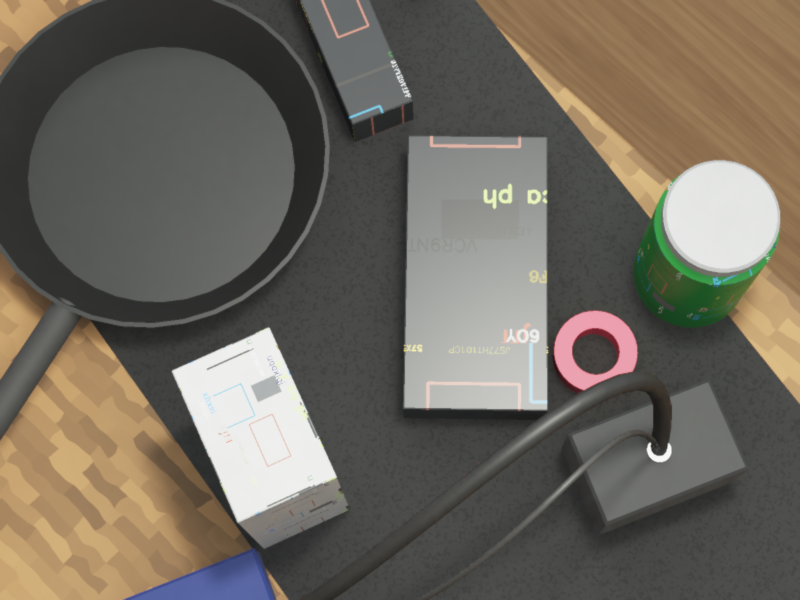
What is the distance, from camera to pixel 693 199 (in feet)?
3.474

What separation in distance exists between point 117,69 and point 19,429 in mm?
263

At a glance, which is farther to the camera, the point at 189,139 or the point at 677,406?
the point at 189,139

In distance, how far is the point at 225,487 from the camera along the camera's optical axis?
1.010 m

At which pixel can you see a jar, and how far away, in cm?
[706, 243], 105.2 cm

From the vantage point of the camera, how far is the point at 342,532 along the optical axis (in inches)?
45.73

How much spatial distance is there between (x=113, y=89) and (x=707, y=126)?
3.339 ft

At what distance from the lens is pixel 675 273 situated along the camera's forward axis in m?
1.079

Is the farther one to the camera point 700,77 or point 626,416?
point 700,77

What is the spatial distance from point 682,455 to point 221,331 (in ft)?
1.059

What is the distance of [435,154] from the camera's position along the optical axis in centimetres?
118.3

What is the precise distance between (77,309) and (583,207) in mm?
351

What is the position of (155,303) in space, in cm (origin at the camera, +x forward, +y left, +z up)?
(119.3, 16.7, -0.2)

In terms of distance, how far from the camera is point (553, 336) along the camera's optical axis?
1190 mm

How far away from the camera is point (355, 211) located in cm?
121.3

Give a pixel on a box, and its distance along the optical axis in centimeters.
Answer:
(476,278), 116.2 centimeters

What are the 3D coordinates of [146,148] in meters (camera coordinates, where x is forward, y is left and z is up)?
(1.223, 0.177, 0.106)

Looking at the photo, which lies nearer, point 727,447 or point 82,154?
point 727,447

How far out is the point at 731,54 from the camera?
2098 millimetres
